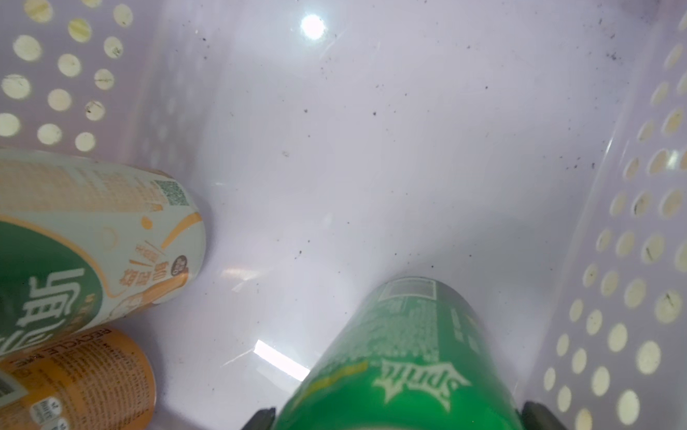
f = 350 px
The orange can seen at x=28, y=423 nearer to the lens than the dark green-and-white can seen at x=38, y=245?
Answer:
nope
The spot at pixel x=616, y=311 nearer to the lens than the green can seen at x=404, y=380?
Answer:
nope
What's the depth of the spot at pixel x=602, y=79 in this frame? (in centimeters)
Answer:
14.7 centimeters
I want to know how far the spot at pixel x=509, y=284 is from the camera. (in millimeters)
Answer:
157 millimeters
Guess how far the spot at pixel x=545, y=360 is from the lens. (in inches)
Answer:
5.6 inches
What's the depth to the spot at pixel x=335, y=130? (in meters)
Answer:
0.180 meters
